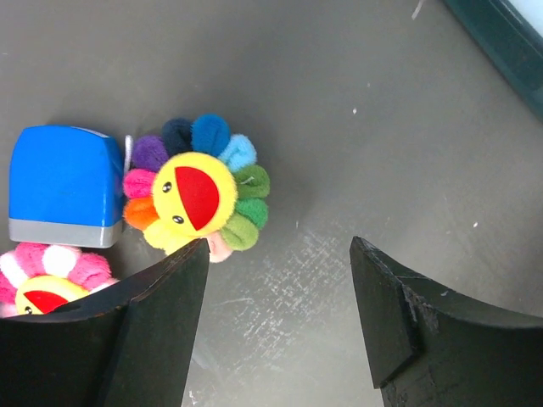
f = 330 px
the flower toy at column 44, row 277 depth: 15 cm
camera-to-blue block distance: 14 cm
jaw tip to the rainbow flower plush at column 197, row 184 distance: 5 cm
L/R of the flower toy at column 44, row 277 w.r.t. gripper: left
